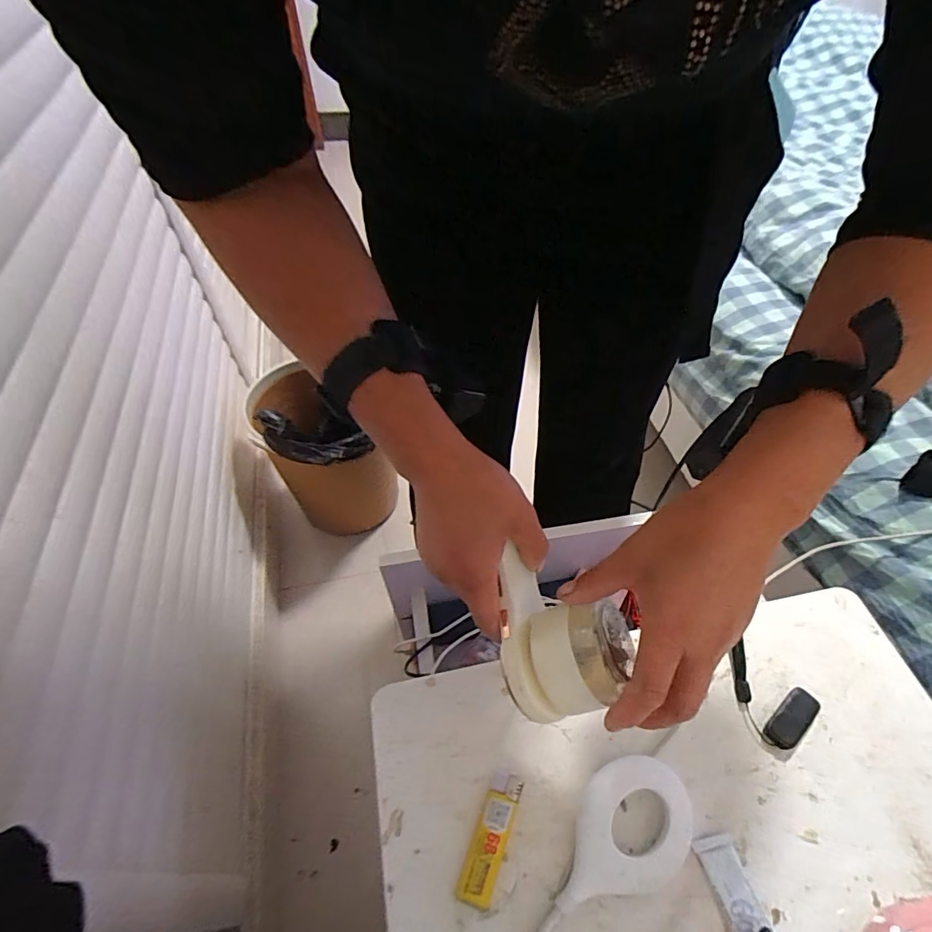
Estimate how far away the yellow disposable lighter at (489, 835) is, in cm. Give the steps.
Endpoints: (508, 775), (471, 907)
True size ≈ 9.7 cm
Size in pixels = √((508 − 471)² + (907 − 775)²) = 137 px
Focal length ≈ 500 px
Depth = focal length × true size / size in pixels = 500 × 9.7 / 137 = 35.4 cm
